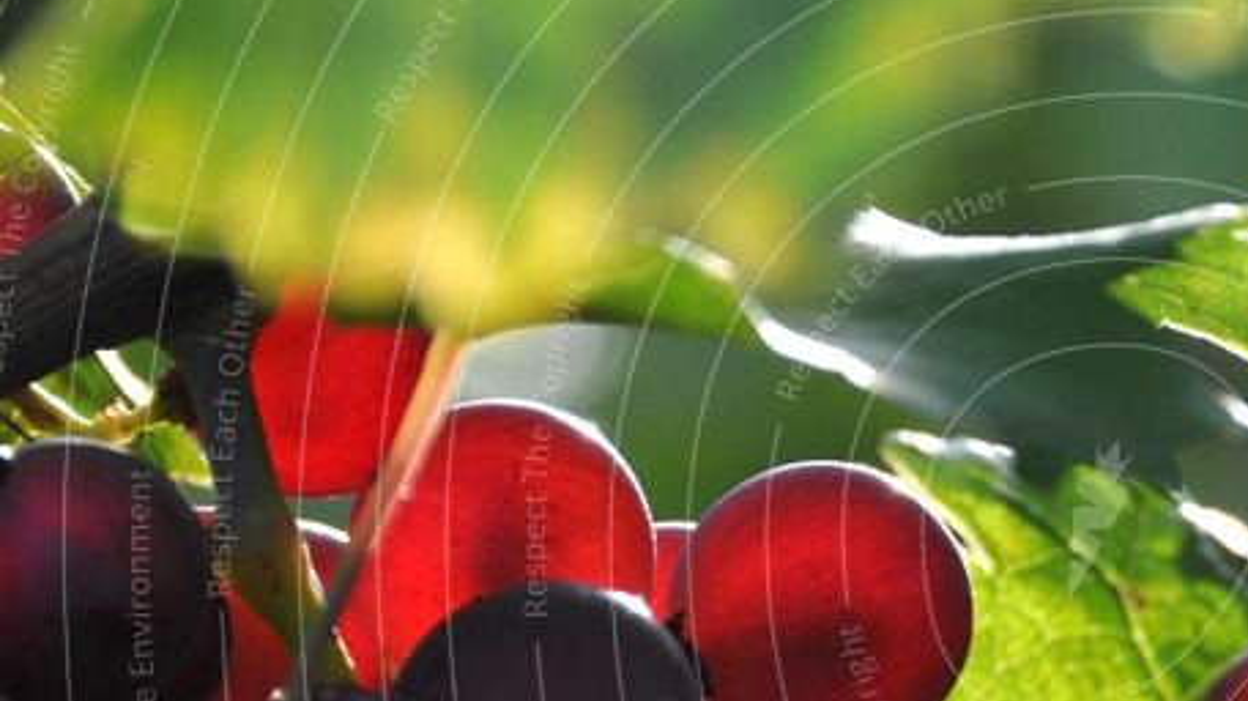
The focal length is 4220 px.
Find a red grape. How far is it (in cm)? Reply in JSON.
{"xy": [496, 524], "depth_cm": 22.8}
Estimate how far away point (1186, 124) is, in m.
0.34
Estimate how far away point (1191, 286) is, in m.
0.26
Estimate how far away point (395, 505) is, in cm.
22.9
